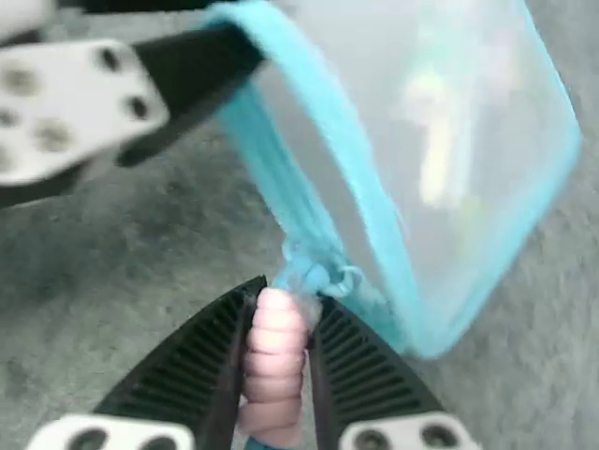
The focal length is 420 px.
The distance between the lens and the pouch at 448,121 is 22.1 cm.
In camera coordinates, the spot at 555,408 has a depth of 24.7 cm.
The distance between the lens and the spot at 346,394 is 8.7 cm.
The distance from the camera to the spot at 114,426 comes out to 7.1 cm.
